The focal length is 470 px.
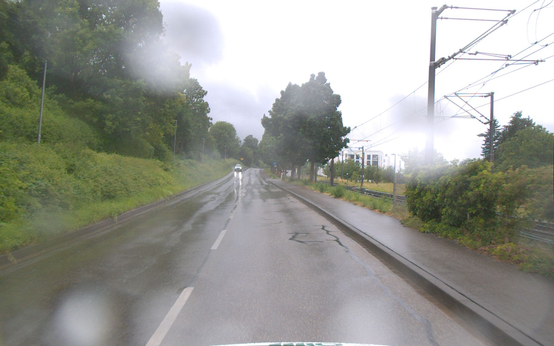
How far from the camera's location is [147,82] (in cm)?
4010

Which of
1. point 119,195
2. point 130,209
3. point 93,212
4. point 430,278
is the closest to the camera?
point 430,278

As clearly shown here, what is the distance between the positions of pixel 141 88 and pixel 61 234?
98.7 feet

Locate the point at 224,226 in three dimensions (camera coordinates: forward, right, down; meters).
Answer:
(13.07, -1.59, 1.51)

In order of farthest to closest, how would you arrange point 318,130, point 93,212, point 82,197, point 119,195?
1. point 318,130
2. point 119,195
3. point 82,197
4. point 93,212

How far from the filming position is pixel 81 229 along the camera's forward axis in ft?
35.3

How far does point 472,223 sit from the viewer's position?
969 centimetres

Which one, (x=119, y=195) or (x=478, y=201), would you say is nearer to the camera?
(x=478, y=201)

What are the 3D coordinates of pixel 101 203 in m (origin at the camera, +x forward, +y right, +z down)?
(14.64, -5.65, 1.00)

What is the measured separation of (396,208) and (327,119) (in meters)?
29.4

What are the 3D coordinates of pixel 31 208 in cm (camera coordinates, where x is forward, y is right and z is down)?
(1059, -569, 84)

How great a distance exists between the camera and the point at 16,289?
307 inches

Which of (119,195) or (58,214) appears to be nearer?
(58,214)

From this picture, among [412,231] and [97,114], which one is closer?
[412,231]

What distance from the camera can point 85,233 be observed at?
10.8 m

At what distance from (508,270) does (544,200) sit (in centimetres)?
121

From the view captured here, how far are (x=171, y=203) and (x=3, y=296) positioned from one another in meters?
14.1

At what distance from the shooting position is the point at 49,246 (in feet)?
29.5

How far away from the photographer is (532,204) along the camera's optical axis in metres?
7.10

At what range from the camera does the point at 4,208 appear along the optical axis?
9.12 metres

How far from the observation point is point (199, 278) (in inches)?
267

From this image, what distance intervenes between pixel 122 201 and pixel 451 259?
1242 centimetres

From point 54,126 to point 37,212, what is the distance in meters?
20.0
